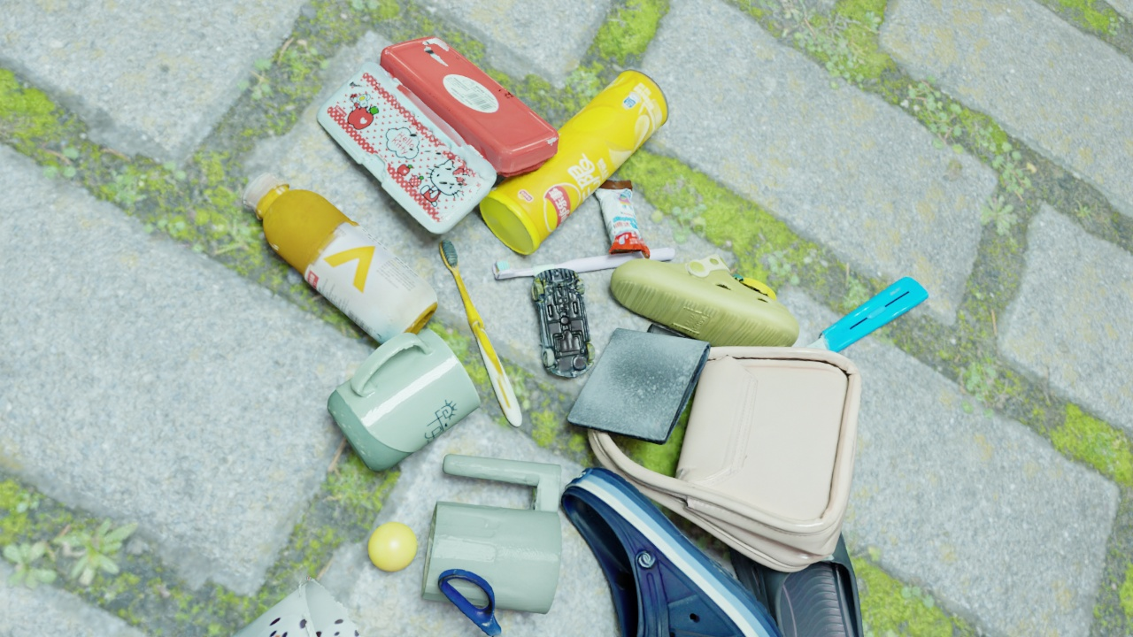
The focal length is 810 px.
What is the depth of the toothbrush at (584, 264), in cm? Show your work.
Edge pixels: (493, 272), (675, 256)
True size parallel to the image plane ≈ 18.0 cm
Size in pixels = √((675 - 493)² + (272 - 256)²) = 183 px
Distance from the camera = focal length · true size / size in pixels = 810 · 18.0 / 183 = 79.7 cm
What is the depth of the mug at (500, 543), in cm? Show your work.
Edge pixels: (498, 458), (498, 608)
True size parallel to the image plane ≈ 12.5 cm
Size in pixels = 608 - 458 = 150 px
Distance from the camera = focal length · true size / size in pixels = 810 · 12.5 / 150 = 67.5 cm
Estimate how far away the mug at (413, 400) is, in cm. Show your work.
Edge pixels: (345, 437), (457, 357)
True size parallel to the image plane ≈ 11.4 cm
Size in pixels = √((457 - 345)² + (437 - 357)²) = 138 px
Distance from the camera = focal length · true size / size in pixels = 810 · 11.4 / 138 = 66.9 cm
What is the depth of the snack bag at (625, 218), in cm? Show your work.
Edge pixels: (609, 179), (629, 253)
True size parallel to the image plane ≈ 7.6 cm
Size in pixels = √((629 - 609)² + (253 - 179)²) = 77 px
Distance from the camera = focal length · true size / size in pixels = 810 · 7.6 / 77 = 79.9 cm
